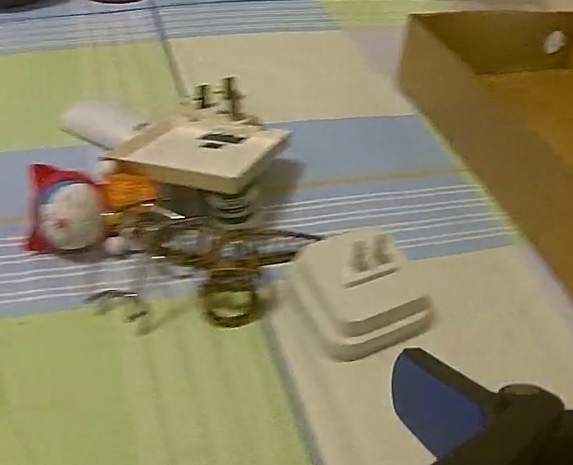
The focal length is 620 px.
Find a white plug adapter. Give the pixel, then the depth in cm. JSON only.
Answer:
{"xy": [364, 295], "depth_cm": 31.0}

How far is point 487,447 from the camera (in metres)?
0.082

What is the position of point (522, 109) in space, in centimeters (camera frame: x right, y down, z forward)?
(20.9, -10.4, 50.6)

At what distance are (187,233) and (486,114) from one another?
0.216 metres

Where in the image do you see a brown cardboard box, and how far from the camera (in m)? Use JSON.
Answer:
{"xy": [565, 182], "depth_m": 0.342}

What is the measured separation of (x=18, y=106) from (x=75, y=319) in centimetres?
21.7

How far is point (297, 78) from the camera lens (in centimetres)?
50.5

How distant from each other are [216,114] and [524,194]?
21.8 cm

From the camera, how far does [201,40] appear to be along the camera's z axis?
1.771 feet

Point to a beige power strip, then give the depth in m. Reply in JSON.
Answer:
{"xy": [201, 158], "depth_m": 0.367}

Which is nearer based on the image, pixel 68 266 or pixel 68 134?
pixel 68 266

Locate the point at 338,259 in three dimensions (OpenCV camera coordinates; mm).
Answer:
(28, 14, 324)

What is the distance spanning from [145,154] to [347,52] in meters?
0.255

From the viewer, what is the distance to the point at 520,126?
37.0cm

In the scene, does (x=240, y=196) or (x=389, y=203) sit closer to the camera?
(x=240, y=196)

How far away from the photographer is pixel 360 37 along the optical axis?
0.572 m

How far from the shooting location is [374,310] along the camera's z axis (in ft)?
1.000

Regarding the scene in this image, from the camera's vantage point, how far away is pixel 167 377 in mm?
296

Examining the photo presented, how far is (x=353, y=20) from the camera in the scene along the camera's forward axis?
0.597 meters

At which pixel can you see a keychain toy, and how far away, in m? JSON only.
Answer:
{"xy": [62, 220], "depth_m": 0.316}

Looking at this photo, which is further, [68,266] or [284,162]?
[284,162]
